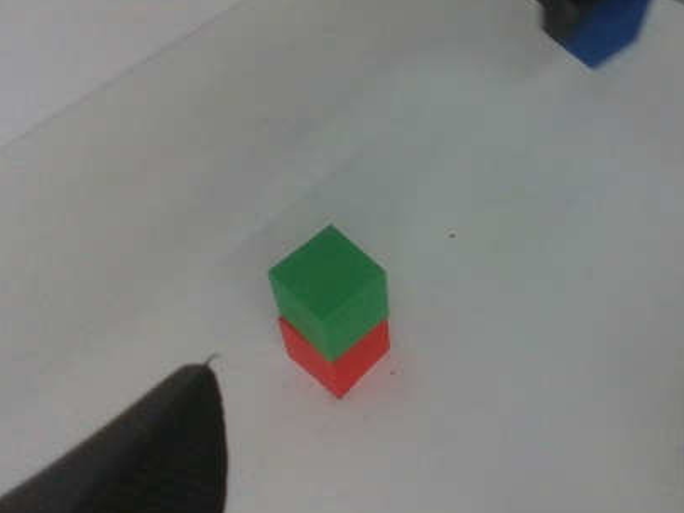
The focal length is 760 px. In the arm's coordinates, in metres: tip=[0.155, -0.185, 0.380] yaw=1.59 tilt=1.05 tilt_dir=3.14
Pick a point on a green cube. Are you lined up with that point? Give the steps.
Green cube: at (326, 280)
Where the gripper would land if it went straight down: below the picture
Gap right in the picture: about -0.061 m
Gap up in the picture: about 0.200 m
Picture right, in the arm's axes = (cos(yaw), sin(yaw)) = (cos(1.59), sin(1.59)) = (-0.019, 1.000)
Picture up, in the arm's axes = (-sin(yaw), cos(yaw)) = (-1.000, -0.019)
Move = gap right * picture right + gap up * picture up = -0.061 * (-0.019, 1.000) + 0.200 * (-1.000, -0.019) = (-0.199, -0.065) m
New position = tip + move = (0.155, -0.185) + (-0.199, -0.065) = (-0.044, -0.250) m
Distance to move = sqrt((-0.199)^2 + (-0.065)^2) = 0.209 m
Lined up (within 0.02 m)? 0.209 >= 0.02, so no
